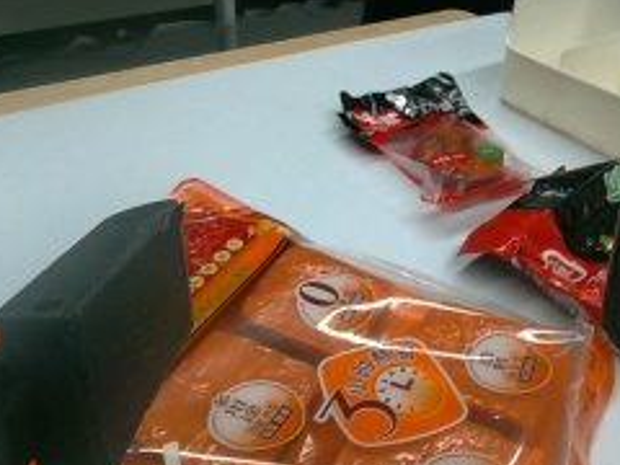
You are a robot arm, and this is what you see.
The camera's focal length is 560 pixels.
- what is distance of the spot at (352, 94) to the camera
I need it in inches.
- 18.7 inches
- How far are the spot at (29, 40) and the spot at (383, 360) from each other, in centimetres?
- 211.7 centimetres
